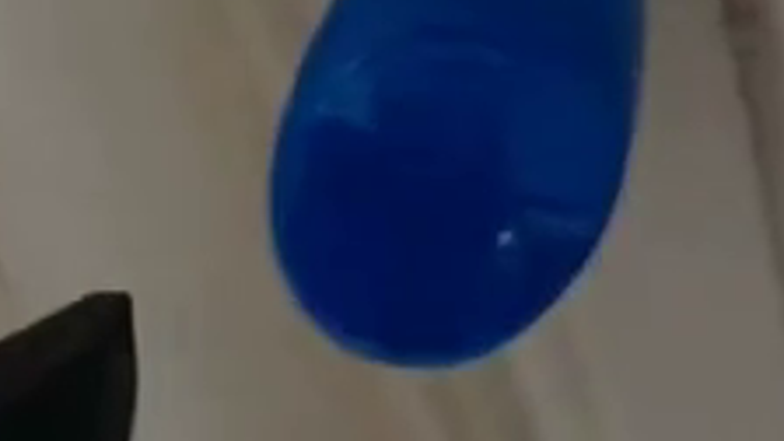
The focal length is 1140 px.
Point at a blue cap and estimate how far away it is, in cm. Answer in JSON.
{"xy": [463, 103], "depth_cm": 12.1}
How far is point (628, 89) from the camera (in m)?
0.13
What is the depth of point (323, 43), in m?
0.13
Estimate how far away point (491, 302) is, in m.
0.13
